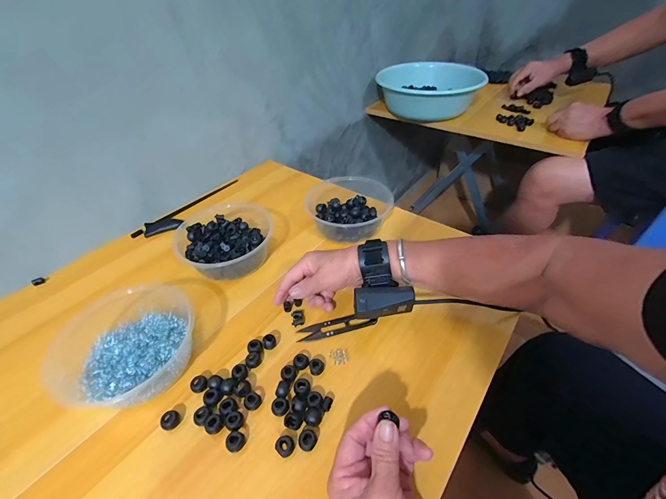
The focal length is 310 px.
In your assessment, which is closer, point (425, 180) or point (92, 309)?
point (92, 309)

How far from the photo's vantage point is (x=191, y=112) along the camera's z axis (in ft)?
1.869

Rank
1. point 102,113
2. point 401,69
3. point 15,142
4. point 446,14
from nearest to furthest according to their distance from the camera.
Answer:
1. point 15,142
2. point 102,113
3. point 401,69
4. point 446,14

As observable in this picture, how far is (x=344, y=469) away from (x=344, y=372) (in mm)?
111

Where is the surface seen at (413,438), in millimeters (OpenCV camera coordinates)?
(66, 156, 259)

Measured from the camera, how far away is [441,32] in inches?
42.75

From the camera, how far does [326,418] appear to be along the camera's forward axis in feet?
1.027

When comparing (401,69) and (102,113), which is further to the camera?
(401,69)

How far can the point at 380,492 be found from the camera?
21.2 centimetres

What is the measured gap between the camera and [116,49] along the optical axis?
0.459 m

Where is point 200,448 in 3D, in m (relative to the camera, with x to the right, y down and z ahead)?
(-0.127, 0.191, 0.301)

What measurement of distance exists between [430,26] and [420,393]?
1.148 metres

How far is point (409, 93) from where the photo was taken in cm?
76.1

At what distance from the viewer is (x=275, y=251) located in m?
0.512

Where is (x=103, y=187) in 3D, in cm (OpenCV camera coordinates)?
(-36.6, -10.0, 50.2)

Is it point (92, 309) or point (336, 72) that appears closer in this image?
point (92, 309)

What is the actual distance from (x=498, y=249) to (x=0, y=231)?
0.628 metres

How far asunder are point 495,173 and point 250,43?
40.16 inches

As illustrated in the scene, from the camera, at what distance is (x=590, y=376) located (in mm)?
382

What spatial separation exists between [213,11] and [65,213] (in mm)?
398

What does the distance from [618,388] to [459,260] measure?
0.245 meters

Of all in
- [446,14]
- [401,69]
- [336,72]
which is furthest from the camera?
[446,14]

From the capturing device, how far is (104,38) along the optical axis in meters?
0.444
